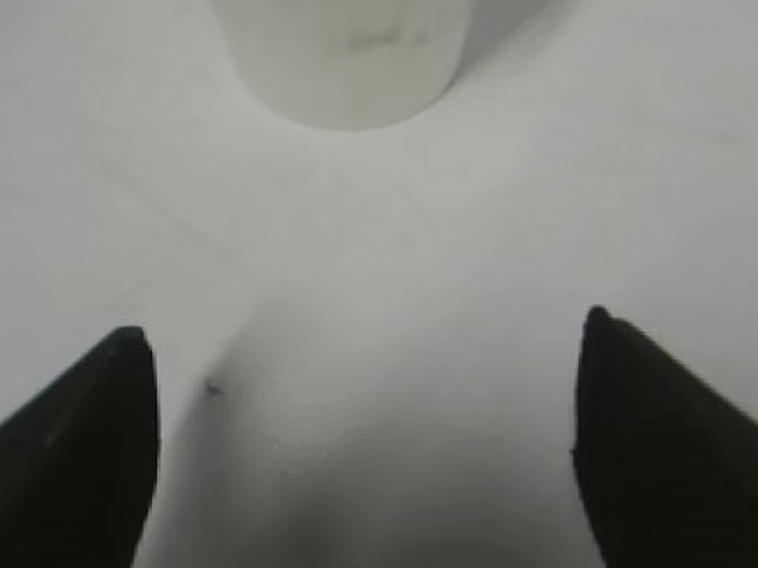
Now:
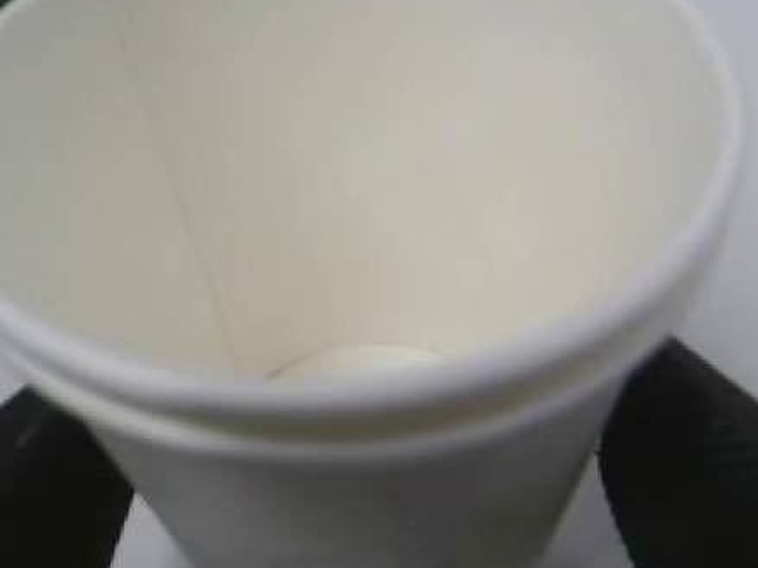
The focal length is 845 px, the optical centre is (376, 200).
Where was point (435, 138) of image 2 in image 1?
out of view
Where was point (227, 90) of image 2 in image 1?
out of view
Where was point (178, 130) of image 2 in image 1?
out of view
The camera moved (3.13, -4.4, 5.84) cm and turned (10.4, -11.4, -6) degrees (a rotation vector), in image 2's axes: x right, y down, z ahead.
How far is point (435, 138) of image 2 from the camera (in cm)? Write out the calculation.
In image 1: out of view, so can't triangulate
Estimated depth ≈ 12.4 cm
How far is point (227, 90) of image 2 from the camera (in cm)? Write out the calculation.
In image 1: out of view, so can't triangulate
Estimated depth ≈ 11.6 cm
